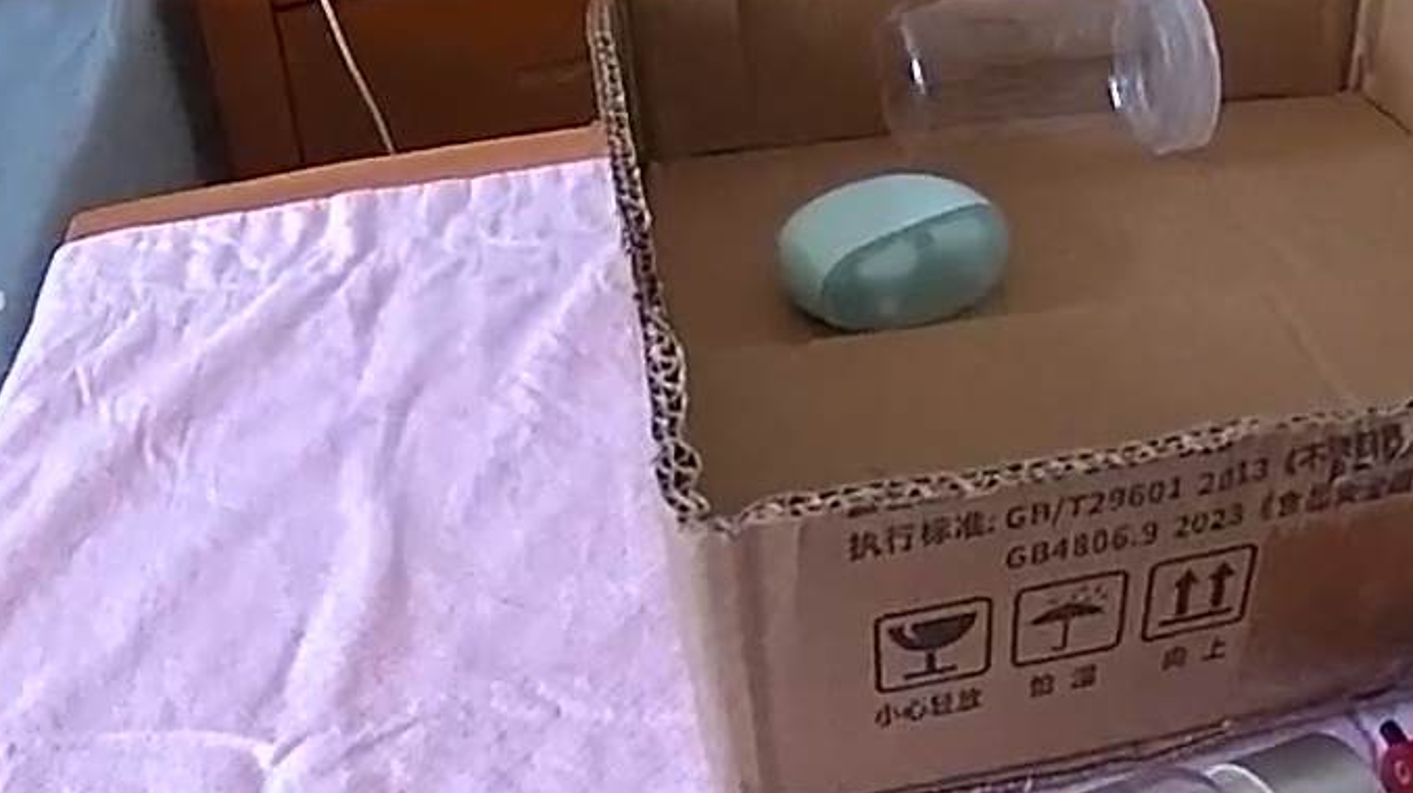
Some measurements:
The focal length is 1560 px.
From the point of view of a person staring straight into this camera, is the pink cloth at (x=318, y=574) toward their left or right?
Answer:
right
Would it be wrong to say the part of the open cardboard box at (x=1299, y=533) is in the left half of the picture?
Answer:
yes
